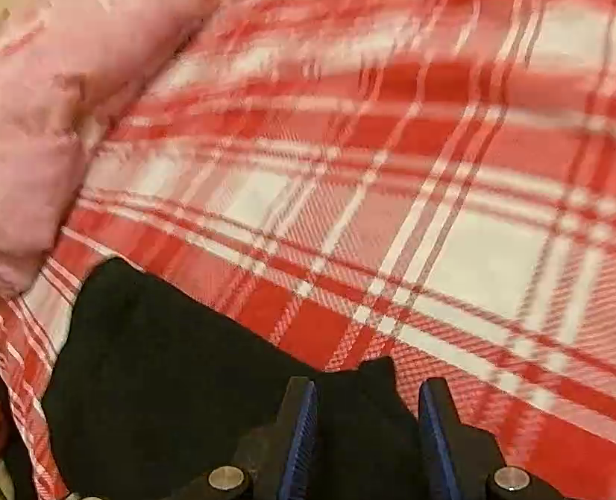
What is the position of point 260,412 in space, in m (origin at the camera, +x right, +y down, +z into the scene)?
(-0.020, 0.066, 0.178)

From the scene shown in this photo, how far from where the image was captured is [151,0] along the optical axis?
58.3 centimetres

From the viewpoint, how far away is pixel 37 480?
291 mm

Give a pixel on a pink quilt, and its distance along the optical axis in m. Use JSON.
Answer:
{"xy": [60, 116], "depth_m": 0.501}

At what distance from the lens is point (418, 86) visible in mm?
254

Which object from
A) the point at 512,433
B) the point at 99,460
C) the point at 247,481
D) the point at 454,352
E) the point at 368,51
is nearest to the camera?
the point at 247,481

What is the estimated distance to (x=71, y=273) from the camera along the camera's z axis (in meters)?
0.407

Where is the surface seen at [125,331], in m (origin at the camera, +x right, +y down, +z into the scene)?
(-0.113, 0.048, 0.263)

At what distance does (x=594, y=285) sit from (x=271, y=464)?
124mm

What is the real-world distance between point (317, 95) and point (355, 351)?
202 millimetres

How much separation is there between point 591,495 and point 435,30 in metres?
0.287

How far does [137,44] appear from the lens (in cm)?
57.2

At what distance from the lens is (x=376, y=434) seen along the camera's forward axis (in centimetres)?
15.2

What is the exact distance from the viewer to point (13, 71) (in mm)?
481

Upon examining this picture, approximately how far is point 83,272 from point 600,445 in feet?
1.340

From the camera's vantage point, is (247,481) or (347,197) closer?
(247,481)

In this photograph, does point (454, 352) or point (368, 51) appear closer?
point (454, 352)

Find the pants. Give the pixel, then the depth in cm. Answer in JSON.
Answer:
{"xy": [180, 377], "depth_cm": 21.4}

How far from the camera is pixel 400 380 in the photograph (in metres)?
0.163
